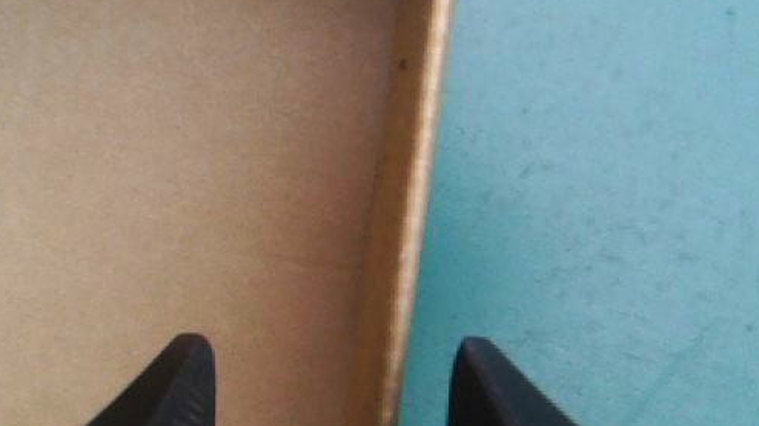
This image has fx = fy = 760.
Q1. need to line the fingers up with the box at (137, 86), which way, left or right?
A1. I'm going with left.

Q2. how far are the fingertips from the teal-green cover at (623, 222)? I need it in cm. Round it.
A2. 13cm, roughly.

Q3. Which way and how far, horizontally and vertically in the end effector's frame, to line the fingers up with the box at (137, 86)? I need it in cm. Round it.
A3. Move 6cm to the left and 2cm up.

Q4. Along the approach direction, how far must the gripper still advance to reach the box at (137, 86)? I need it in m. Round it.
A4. 0.12m in the pointing direction.

